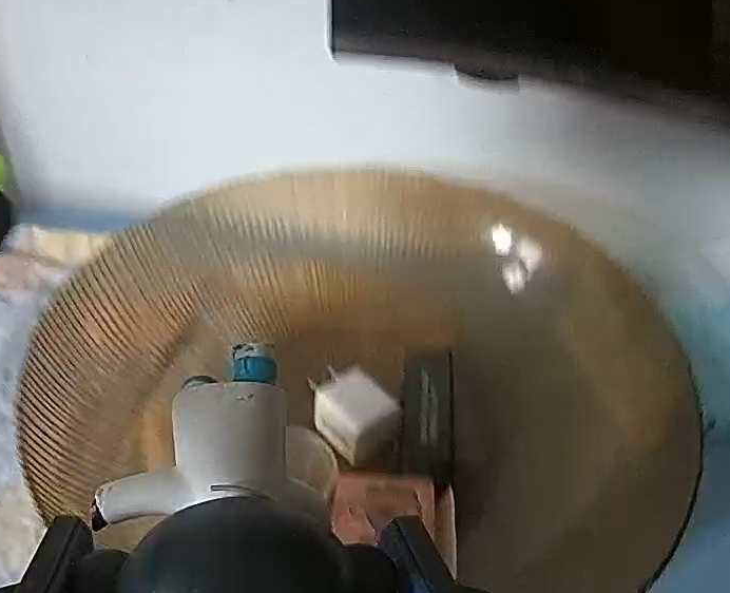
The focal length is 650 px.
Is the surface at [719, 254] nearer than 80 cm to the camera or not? Yes
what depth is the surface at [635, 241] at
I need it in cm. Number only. 37.9
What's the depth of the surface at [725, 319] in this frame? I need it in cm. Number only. 30.4
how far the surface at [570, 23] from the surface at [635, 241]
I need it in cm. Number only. 19.2
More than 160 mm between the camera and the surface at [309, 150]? Yes
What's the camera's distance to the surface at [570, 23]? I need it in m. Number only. 0.221
